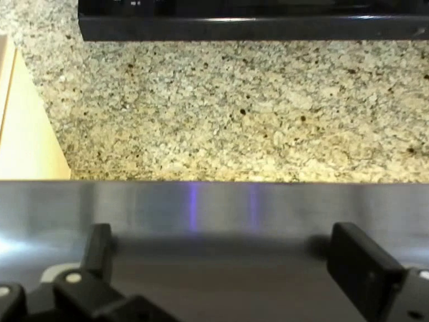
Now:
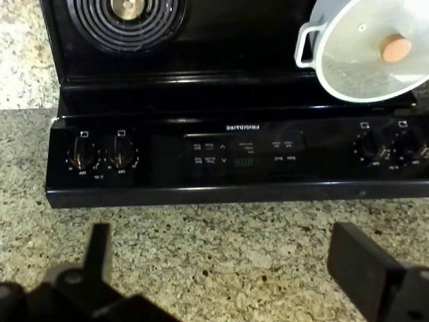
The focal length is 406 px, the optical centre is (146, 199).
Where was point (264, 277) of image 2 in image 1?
[302, 117]
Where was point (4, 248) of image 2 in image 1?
[36, 82]
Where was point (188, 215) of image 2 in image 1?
[227, 54]
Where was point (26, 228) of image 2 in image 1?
[57, 63]
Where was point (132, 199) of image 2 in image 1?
[169, 32]
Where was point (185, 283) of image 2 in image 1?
[222, 121]
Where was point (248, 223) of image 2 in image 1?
[290, 64]
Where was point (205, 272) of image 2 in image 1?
[242, 111]
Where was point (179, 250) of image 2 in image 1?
[216, 89]
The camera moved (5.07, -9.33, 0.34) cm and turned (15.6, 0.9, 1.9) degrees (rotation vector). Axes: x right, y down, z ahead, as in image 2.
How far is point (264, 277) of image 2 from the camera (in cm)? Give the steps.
Match in image 1: (302, 117)
Lens distortion: small
With the camera's turn undone = (302, 117) rotated by (-15.6, -0.9, -1.9) degrees = (291, 224)
Parallax in y = 224 - 277 = -53 px
Pixels from centre = 224 - 199 = 25 px
Depth = (focal length * move down - pixels from centre * move ahead) / parallax = (406 * (-9.33) - 25 * 0.34) / (-53) = (-3787.98 - 8.5) / (-53) = -3796.48 / (-53) = 71.6 cm
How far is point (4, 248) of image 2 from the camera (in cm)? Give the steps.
Match in image 1: (36, 82)
Lens distortion: small
With the camera's turn undone = (36, 82) rotated by (-15.6, -0.9, -1.9) degrees = (32, 199)
Parallax in y = 199 - 248 = -49 px
Pixels from centre = 199 - 199 = 0 px
Depth = (focal length * move down - pixels from centre * move ahead) / parallax = (406 * (-9.33) - 0 * 0.34) / (-49) = (-3787.98 - 0) / (-49) = -3787.98 / (-49) = 77.3 cm
